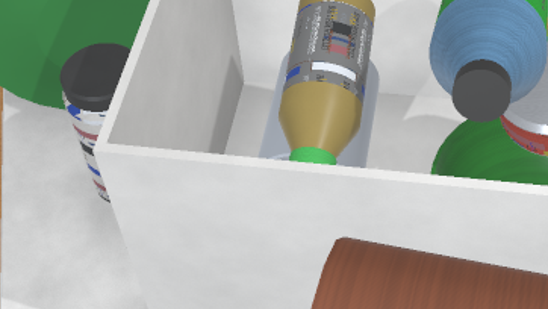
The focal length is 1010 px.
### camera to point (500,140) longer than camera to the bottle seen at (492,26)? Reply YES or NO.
YES

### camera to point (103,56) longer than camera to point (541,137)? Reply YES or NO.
YES

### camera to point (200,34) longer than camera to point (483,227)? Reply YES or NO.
YES

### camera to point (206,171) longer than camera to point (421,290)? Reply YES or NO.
YES

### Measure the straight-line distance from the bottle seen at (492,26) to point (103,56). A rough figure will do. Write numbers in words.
thirty centimetres

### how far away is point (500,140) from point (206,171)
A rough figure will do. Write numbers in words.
thirty centimetres

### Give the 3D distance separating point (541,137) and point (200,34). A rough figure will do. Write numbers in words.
twenty-four centimetres

